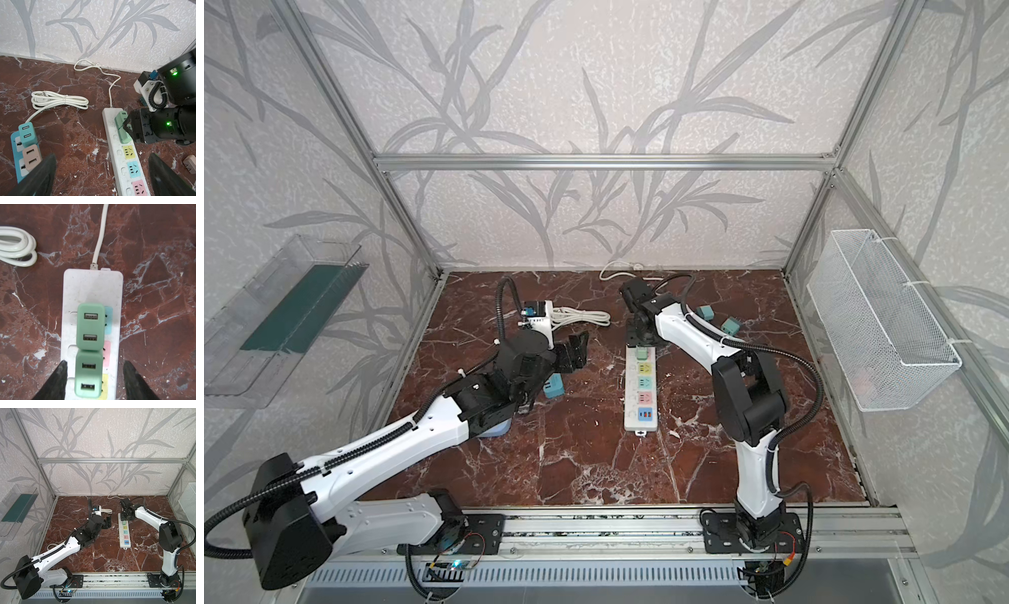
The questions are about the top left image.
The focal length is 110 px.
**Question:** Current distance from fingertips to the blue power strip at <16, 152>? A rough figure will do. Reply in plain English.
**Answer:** The separation between the fingertips and the blue power strip at <16, 152> measures 25 centimeters.

